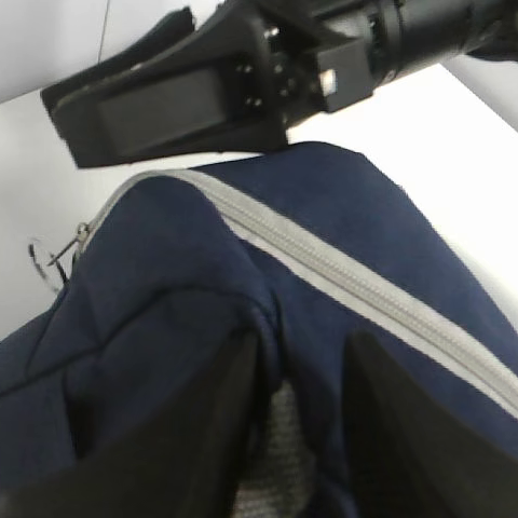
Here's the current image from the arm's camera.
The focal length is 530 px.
How much do the fingers need to go left or right to get in line with the bag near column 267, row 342 in cm? Answer: Left by 0.8 cm.
image from the wrist: is it up or down to get on the bag Answer: Up.
